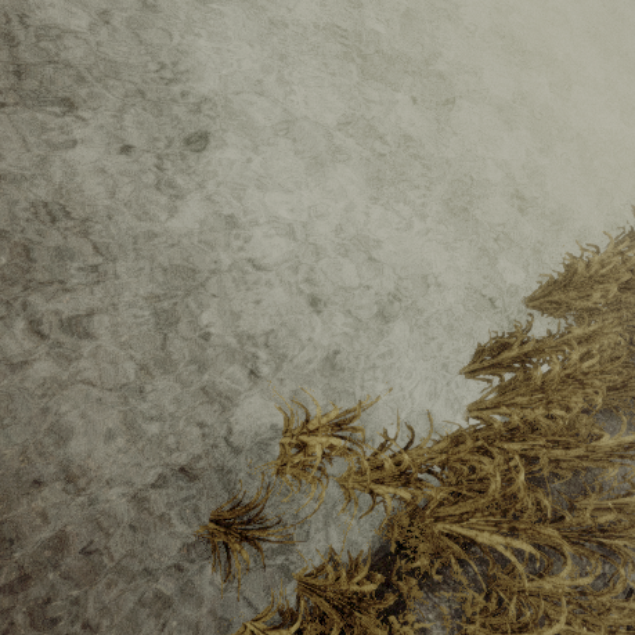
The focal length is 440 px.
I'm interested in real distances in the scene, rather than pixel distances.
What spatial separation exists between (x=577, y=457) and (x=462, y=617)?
8.19ft

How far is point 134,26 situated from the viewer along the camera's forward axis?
5504 millimetres

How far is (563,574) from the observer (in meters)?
4.26

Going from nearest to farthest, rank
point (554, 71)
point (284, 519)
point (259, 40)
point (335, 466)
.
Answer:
point (284, 519) < point (335, 466) < point (259, 40) < point (554, 71)

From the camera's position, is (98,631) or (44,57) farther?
(44,57)

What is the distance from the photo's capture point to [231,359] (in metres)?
4.87

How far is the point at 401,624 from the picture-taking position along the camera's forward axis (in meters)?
4.46

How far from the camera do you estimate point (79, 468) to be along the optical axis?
396cm

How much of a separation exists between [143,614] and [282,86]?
21.3ft

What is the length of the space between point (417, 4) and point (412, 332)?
7257 millimetres

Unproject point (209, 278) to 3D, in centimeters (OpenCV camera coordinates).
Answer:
(-119, -44, 502)

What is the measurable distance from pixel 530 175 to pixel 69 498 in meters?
9.56

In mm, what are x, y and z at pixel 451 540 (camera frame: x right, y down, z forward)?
(1553, 2537, 5063)

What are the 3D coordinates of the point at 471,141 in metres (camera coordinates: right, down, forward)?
(3.01, -3.43, 8.38)

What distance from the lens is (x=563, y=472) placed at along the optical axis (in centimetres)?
550

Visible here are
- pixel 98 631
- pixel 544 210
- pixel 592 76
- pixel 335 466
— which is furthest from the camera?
pixel 592 76

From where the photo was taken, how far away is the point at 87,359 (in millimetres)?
4229

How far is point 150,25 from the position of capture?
5619mm

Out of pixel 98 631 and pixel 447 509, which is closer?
pixel 98 631

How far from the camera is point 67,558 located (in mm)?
3744

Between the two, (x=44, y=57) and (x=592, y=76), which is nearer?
(x=44, y=57)

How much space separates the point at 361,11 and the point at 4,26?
18.9 feet

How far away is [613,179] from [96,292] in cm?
1232
